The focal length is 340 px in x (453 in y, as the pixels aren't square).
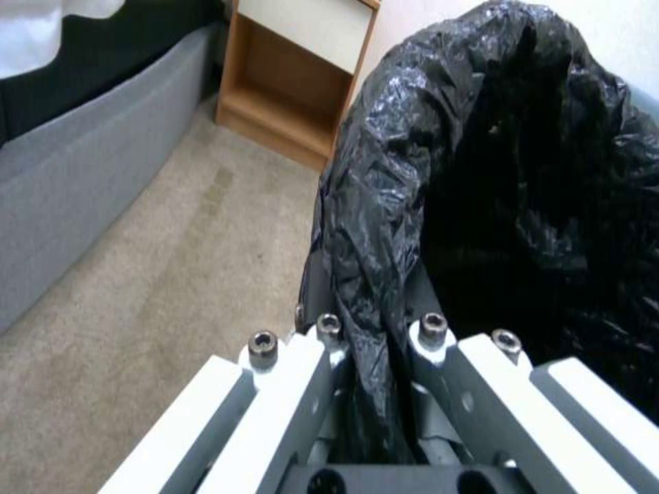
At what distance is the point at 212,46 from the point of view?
106.0 centimetres

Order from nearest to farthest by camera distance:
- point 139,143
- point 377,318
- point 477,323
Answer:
point 377,318, point 477,323, point 139,143

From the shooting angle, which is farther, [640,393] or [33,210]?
[33,210]

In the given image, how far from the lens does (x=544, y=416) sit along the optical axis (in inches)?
2.49

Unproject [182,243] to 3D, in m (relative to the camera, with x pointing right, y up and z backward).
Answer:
(-0.307, 0.004, -0.702)

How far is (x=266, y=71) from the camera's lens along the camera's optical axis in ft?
4.24

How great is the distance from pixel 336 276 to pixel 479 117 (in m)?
0.11

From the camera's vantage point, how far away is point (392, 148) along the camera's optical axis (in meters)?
0.12

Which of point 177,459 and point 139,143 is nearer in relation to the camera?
point 177,459

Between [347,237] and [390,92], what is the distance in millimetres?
49

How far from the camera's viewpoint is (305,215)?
955mm

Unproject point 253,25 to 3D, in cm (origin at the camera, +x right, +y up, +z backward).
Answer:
(-27.3, 59.5, -120.1)

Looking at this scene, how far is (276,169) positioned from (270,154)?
0.08 m

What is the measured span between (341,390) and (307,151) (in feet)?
3.53

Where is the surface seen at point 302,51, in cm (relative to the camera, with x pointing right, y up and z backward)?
(-10.2, 54.7, -125.6)

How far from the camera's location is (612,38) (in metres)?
1.26

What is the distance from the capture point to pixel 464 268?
206 millimetres

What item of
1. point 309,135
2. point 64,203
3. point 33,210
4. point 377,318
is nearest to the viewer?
point 377,318

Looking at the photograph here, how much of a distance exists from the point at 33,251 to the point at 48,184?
7.5 cm

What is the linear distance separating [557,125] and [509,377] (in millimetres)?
147

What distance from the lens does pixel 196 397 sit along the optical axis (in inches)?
3.00

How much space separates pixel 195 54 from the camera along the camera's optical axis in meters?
0.91

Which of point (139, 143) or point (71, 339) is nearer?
point (71, 339)
